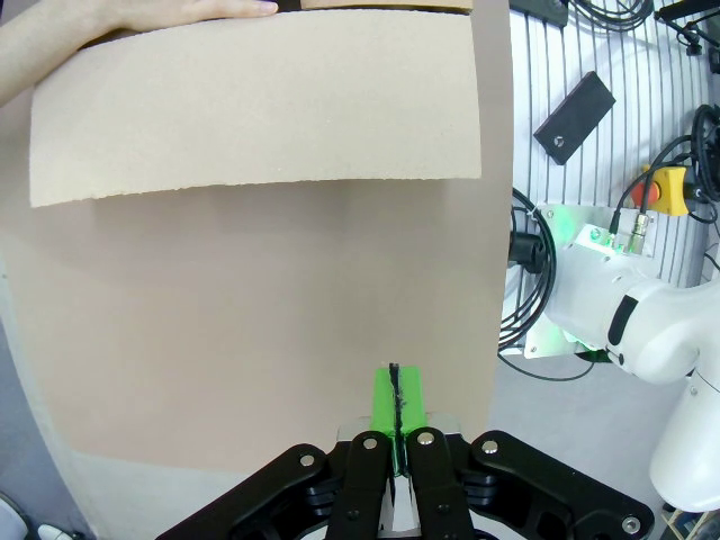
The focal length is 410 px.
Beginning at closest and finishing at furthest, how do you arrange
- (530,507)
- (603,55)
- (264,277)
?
(530,507), (264,277), (603,55)

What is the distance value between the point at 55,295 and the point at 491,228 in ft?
1.517

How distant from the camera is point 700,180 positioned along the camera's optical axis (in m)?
0.526

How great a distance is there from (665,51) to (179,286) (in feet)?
2.992

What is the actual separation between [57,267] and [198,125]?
246 mm

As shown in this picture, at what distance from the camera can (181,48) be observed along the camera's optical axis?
0.675 ft

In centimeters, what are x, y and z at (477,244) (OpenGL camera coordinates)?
(13.2, 3.6, -41.7)

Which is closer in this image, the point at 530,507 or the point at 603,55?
the point at 530,507

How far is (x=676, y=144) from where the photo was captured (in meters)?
0.563

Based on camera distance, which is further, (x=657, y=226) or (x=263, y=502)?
(x=657, y=226)

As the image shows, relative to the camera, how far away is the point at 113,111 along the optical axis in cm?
20.8

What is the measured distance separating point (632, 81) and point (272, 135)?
68.4 centimetres

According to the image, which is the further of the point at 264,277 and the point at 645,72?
the point at 645,72

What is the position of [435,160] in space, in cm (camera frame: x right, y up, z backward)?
(5.2, 7.3, -24.2)

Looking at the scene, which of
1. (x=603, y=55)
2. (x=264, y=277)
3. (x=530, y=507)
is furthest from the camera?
(x=603, y=55)

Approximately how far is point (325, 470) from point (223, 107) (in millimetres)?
205

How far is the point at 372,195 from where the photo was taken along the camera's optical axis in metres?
0.379

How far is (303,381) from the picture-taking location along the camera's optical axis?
0.423 m

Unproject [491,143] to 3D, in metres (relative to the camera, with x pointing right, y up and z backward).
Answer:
(0.141, 0.138, -0.385)

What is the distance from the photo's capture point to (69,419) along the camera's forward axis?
38.3 cm

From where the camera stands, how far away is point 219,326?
0.387m

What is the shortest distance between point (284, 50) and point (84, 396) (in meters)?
0.410

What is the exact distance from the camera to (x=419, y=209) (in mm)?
392
